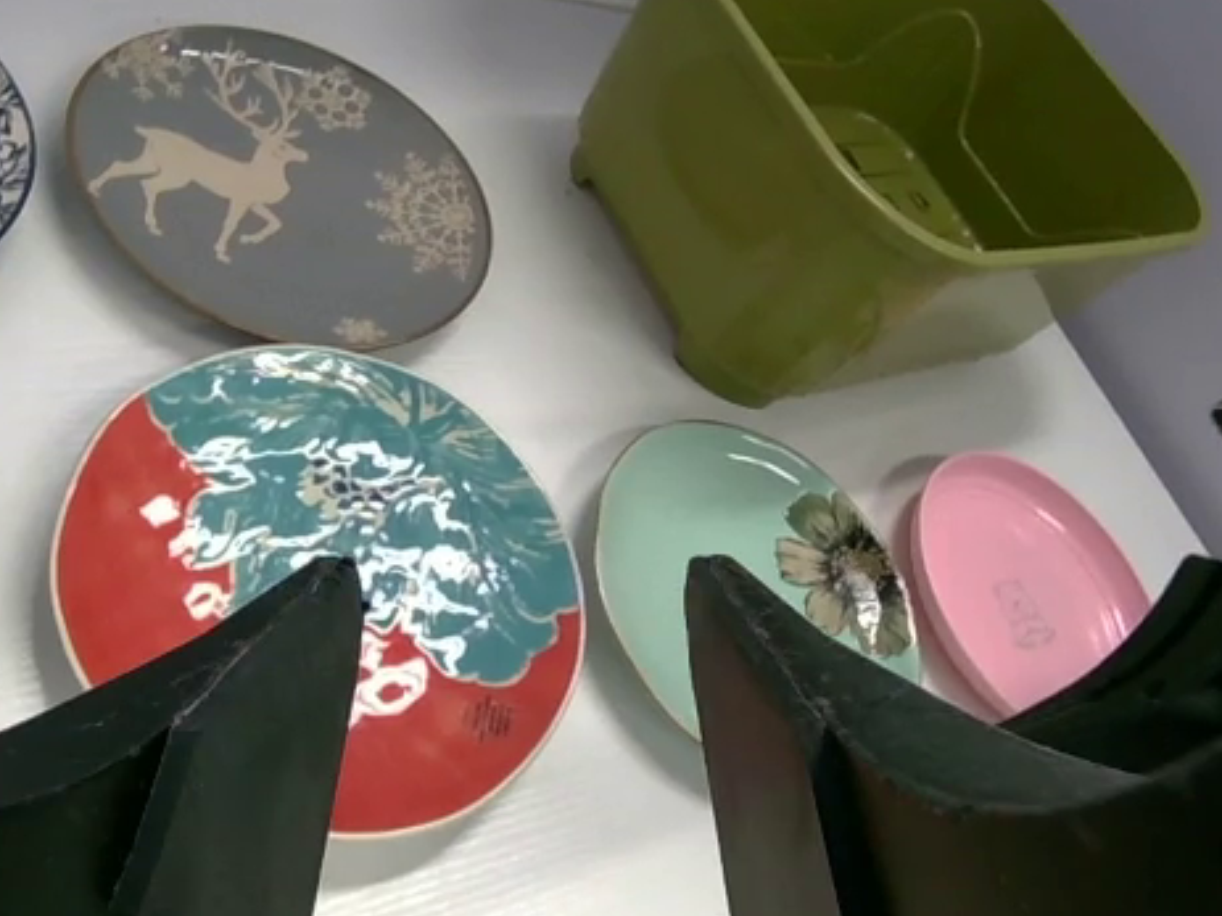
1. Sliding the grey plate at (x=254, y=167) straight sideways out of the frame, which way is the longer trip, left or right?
Right.
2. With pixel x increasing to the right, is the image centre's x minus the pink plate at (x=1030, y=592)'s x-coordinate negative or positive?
Negative.
